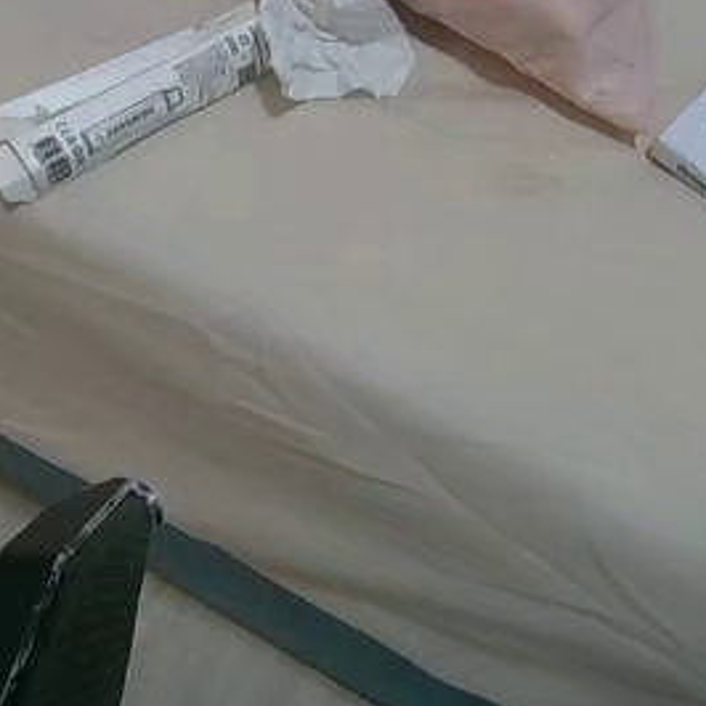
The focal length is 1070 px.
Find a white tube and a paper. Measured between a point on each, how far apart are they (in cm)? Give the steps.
White tube: at (224, 57), depth ≈ 44.8 cm
Paper: at (335, 35), depth ≈ 45.9 cm
Offset across the image ≈ 4.8 cm
Depth offset = 45.9 − 44.8 = 1.1 cm
Total distance = √(offset across the image² + depth offset²) = √(4.8² + 1.1²) = 4.9 cm
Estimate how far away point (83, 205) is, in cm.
42.1
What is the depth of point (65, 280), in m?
0.427
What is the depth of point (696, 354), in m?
0.421
